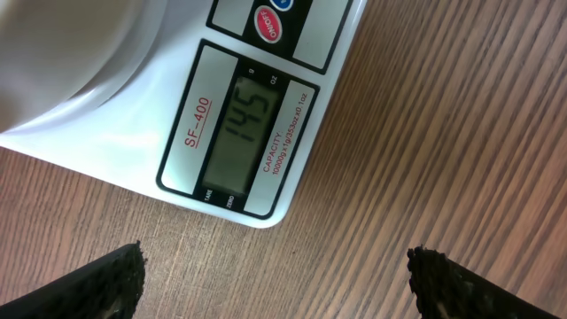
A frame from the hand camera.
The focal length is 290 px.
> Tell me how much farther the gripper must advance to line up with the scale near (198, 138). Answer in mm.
48 millimetres
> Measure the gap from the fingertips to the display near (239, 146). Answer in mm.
57 millimetres
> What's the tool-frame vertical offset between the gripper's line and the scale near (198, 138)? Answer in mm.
25 millimetres up
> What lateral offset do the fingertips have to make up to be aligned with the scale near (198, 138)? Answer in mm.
37 millimetres to the left
